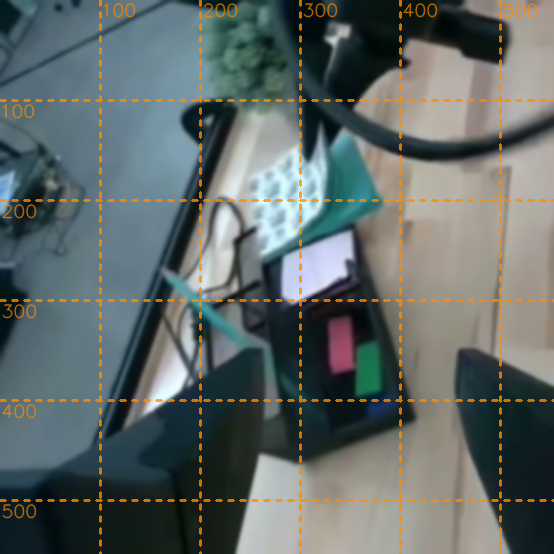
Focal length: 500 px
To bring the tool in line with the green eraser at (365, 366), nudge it right.
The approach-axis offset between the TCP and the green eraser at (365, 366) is 24 cm.
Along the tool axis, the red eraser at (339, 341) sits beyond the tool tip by 26 cm.
